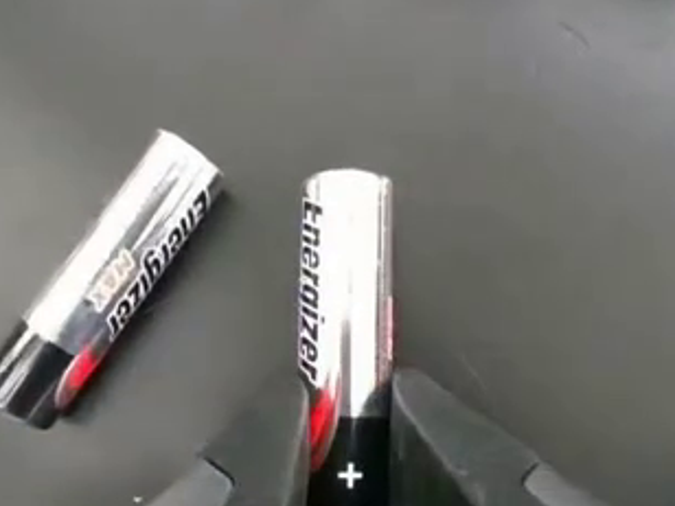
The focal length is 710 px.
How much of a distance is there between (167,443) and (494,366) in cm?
4.8

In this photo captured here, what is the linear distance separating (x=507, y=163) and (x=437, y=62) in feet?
0.06

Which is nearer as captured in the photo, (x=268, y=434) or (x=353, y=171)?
(x=268, y=434)

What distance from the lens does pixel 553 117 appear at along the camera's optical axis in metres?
0.11

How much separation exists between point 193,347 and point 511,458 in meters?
0.05

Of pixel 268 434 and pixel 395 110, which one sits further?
pixel 395 110

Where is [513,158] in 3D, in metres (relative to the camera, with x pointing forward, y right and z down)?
(0.105, 0.025, -0.014)

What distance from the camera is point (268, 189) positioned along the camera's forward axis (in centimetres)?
10.6

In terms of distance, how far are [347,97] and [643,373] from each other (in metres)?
0.06

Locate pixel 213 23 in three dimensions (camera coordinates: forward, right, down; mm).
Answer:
(110, -19, -36)

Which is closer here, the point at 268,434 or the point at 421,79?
the point at 268,434

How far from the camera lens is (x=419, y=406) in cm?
9.0

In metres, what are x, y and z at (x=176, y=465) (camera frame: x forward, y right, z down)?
(0.100, -0.023, 0.031)

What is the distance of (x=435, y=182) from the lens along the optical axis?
0.345 feet

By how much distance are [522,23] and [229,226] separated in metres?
0.05

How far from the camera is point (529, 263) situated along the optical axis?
0.10m

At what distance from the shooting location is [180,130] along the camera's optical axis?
10.8 cm

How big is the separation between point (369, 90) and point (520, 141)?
0.076ft

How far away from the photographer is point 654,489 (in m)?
0.10

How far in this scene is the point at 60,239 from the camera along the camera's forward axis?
0.10 metres

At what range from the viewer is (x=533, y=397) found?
0.327ft
